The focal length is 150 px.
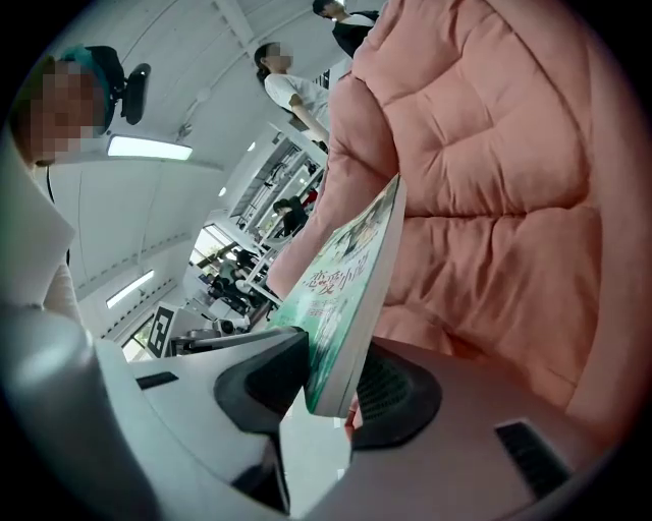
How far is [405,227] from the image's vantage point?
0.30m

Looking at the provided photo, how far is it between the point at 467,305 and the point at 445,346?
6.7 cm

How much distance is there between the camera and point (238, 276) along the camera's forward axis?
9.182ft

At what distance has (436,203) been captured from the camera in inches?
9.83

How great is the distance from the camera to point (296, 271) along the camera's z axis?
33.1cm

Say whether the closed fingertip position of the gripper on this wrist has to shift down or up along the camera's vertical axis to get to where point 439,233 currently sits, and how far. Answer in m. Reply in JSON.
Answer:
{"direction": "up", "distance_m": 0.099}

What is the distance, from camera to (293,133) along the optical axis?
2.51m

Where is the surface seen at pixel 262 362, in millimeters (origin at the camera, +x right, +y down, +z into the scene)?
(-31, 47, 60)

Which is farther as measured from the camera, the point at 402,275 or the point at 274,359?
the point at 402,275

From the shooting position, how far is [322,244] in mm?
322

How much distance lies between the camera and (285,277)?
1.119ft

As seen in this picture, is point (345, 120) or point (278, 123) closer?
point (345, 120)

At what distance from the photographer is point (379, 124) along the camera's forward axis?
0.30 meters

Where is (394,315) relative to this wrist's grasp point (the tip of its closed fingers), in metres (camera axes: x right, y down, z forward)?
(0.125, 0.048, 0.150)

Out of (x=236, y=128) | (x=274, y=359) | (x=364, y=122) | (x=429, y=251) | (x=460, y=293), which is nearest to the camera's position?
(x=274, y=359)

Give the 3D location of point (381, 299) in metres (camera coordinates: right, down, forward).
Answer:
(0.029, 0.022, 0.081)

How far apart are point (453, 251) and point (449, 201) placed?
0.319ft

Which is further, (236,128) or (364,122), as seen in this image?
(236,128)

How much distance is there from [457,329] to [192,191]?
397.8 cm

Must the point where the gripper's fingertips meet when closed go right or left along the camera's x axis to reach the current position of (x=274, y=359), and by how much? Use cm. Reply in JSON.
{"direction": "left", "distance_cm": 2.0}

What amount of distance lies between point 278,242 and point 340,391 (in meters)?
1.39

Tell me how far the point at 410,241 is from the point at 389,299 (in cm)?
11.7

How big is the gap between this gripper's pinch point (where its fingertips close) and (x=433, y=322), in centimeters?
20.0

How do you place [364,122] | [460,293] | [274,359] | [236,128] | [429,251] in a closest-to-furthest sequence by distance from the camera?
[274,359] < [460,293] < [429,251] < [364,122] < [236,128]

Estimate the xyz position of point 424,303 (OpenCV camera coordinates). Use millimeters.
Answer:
(153, 71, 222)

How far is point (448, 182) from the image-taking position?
0.22 metres

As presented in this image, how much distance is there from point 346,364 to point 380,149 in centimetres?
42.3
